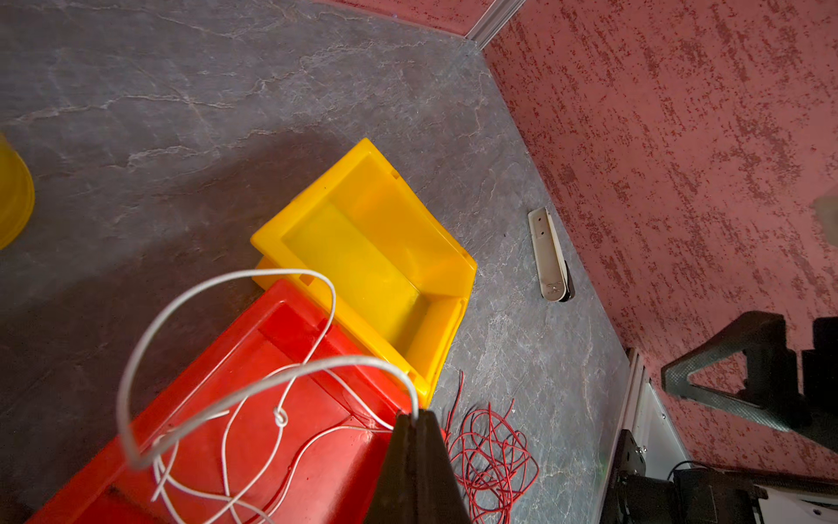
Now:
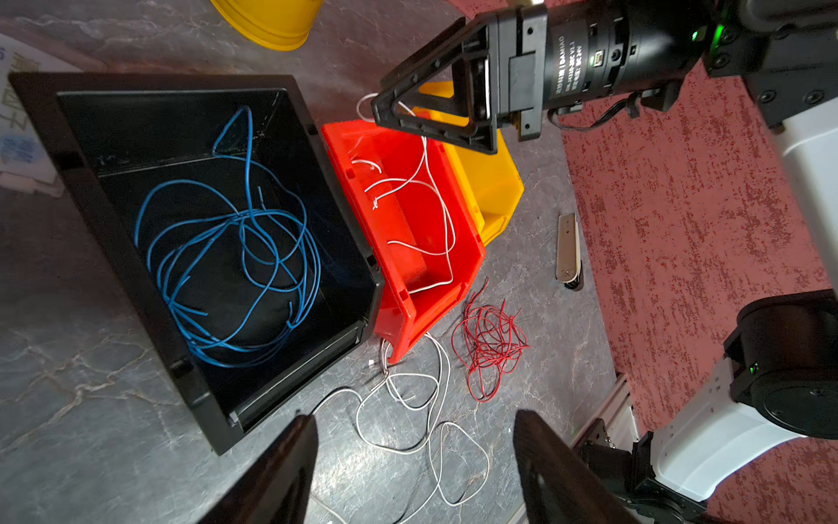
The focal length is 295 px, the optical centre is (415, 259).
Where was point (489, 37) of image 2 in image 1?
moved
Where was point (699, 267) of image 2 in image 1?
[697, 223]
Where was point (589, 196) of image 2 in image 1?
[554, 167]
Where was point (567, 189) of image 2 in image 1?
[529, 172]
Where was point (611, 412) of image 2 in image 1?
[633, 406]
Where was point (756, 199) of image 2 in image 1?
[752, 132]
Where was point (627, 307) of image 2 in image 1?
[624, 280]
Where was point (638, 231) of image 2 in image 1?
[619, 196]
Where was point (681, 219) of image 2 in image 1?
[665, 173]
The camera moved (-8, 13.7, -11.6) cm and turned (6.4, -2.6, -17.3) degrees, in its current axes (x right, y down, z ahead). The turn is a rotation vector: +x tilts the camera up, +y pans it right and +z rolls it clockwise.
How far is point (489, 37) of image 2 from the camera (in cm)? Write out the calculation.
Same point in image 1: it moved, so can't triangulate
Depth by eye ≈ 15.2 cm
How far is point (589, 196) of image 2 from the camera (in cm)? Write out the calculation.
Same point in image 1: (554, 167)
Lens distortion: small
Without the rotation = (554, 167) rotated by (-6.4, 2.6, 17.3) degrees = (584, 247)
Shift in y = 247 − 196 = 51 px
Pixels from centre = 247 − 259 = -12 px
Depth = (focal length × move down − pixels from centre × move ahead) / shift = (295 × 13.7 − (-12) × (-11.6)) / 51 = (4041.5 − 139.2) / 51 = 3902.3 / 51 = 76.5 cm
